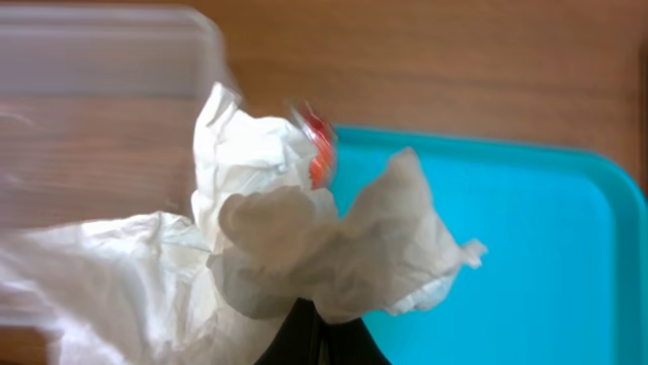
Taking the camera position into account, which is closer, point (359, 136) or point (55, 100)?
point (359, 136)

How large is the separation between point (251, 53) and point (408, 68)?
14.5cm

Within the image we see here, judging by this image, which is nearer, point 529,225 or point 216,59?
point 529,225

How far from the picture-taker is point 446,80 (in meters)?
0.289

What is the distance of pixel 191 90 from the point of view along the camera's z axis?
30.1 centimetres

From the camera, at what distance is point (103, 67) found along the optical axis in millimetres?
304

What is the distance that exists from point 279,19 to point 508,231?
27.5 centimetres

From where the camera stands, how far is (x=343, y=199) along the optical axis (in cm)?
27.3

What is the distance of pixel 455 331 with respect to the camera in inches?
9.83

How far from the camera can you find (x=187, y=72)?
11.95 inches

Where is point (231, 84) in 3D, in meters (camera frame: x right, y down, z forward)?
(-0.086, -0.091, 0.302)

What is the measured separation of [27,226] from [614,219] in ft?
1.614

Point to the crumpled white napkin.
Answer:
(294, 253)

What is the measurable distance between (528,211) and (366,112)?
0.508 ft

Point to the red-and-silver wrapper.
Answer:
[319,147]

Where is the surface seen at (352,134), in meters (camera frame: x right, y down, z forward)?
(0.024, -0.042, 0.280)

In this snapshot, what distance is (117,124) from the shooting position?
11.82 inches

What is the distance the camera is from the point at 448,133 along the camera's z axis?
280 millimetres
